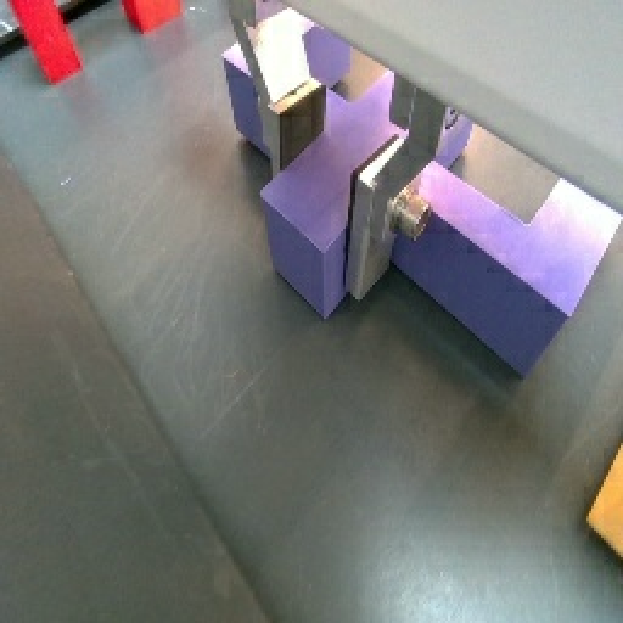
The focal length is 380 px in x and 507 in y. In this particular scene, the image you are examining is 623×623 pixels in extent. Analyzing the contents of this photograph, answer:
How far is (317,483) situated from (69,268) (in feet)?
0.382

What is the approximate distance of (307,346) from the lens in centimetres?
14.1

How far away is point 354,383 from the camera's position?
0.437 feet

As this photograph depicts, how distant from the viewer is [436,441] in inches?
4.82

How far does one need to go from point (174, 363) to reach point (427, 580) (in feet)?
0.325

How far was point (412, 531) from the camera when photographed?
0.365 ft

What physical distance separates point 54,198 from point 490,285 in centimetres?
19.7

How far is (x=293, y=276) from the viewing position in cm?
14.8

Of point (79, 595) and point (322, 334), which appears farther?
point (322, 334)

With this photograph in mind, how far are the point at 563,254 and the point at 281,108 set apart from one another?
0.099 m

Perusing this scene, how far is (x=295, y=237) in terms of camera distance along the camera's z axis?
134 millimetres

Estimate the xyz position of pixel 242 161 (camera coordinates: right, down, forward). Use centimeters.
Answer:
(-3.1, -5.7, 18.9)

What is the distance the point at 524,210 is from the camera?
16.4cm

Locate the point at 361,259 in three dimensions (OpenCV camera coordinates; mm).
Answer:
(20, -14, 131)

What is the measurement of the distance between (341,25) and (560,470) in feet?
0.375

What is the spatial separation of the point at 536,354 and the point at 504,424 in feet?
0.071

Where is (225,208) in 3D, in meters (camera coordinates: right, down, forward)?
(-0.036, -0.037, 0.175)

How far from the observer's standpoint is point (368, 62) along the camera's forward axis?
22.2cm

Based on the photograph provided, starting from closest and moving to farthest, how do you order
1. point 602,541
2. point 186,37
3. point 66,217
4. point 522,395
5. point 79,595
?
point 79,595 < point 602,541 < point 522,395 < point 66,217 < point 186,37

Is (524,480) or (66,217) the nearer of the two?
(524,480)

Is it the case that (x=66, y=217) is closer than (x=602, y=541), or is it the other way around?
(x=602, y=541)

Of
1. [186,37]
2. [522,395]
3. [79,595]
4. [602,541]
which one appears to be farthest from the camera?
[186,37]

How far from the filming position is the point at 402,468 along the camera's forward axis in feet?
0.392
